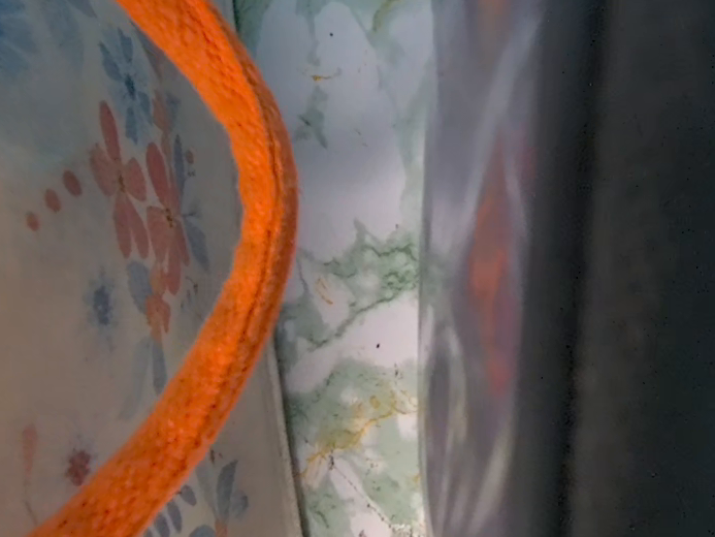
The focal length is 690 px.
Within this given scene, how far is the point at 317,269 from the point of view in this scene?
262 millimetres

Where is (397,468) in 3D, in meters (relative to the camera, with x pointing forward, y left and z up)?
(0.230, -0.015, -0.063)

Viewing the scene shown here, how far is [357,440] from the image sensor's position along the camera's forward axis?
247 millimetres

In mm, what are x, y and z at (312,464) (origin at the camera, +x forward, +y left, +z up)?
(268, 15, -70)

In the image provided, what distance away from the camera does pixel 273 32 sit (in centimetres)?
27.7

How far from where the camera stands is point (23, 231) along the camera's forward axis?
17.6cm

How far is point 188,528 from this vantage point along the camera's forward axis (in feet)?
0.743

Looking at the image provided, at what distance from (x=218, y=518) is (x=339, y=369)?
2.43 inches

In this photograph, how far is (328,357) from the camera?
0.259 meters

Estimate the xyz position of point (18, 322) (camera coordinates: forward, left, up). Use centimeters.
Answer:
(17.0, 7.2, -1.2)

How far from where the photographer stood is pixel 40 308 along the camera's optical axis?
176 mm

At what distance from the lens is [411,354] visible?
22.5 cm

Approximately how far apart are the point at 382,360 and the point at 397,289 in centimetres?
2.4

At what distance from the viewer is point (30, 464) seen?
6.59 inches
